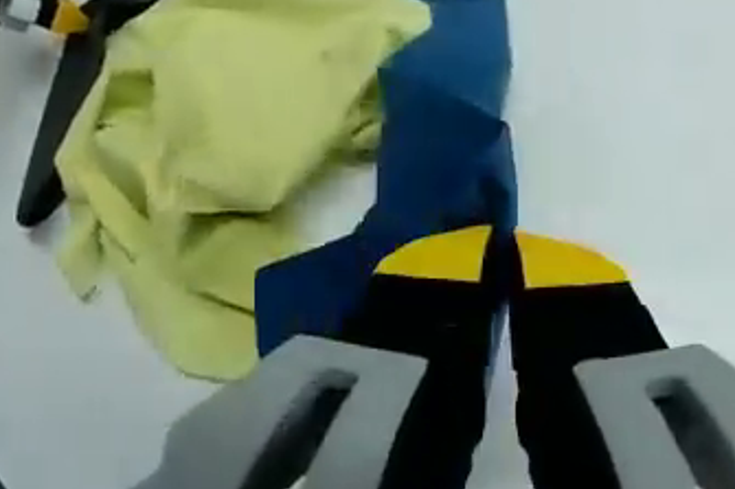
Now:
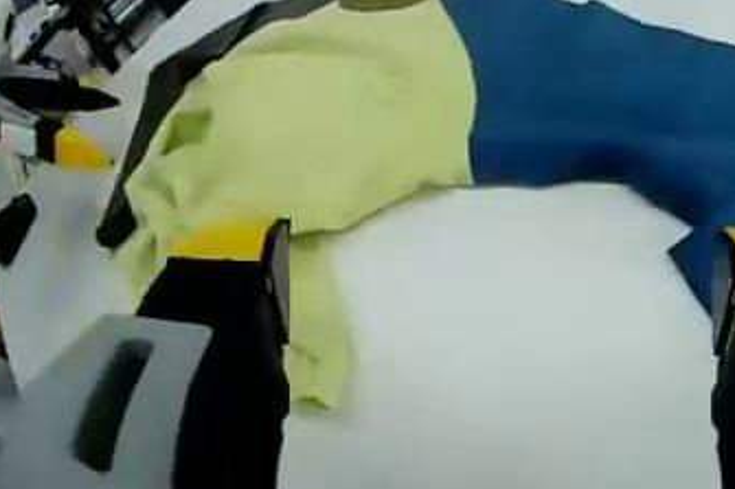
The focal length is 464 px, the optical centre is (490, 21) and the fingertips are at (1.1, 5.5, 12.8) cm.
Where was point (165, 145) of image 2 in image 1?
[101, 107]
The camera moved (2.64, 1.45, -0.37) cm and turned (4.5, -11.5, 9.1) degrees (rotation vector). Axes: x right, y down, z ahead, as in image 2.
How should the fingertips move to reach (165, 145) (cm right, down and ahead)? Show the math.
Match in image 1: (101, 107)
Lens distortion: too large to triangulate
Estimated depth ~ 25.3 cm
Right of the camera ~ -22.3 cm
Down from the camera ~ 8.5 cm
Offset = (right, down, depth) - fingertips = (-22.3, 8.5, 25.3) - (1.1, 5.5, 12.8) = (-23.4, 3.0, 12.5) cm
Between the fingers? no
